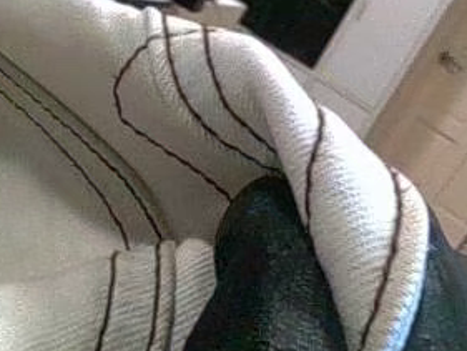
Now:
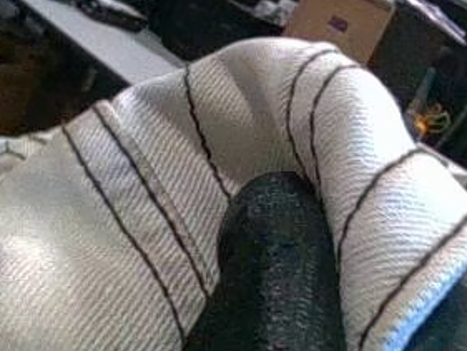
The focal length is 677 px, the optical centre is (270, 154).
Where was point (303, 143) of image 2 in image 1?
moved
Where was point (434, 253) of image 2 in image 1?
on the gripper
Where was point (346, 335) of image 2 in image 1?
on the gripper
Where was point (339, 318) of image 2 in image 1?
on the gripper
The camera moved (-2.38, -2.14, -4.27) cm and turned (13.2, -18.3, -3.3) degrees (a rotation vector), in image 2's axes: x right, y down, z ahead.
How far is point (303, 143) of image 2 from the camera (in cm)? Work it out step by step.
Match in image 1: it moved, so can't triangulate
Estimated depth ≈ 9.0 cm
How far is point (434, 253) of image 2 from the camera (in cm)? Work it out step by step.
Match in image 1: it moves with the camera, so can't triangulate
Estimated depth ≈ 6.3 cm
